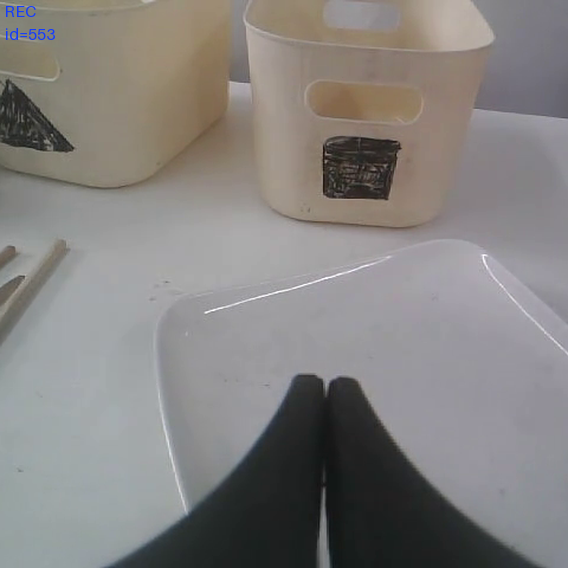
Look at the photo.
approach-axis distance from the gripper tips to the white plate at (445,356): 21 cm
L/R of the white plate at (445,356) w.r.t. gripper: Right
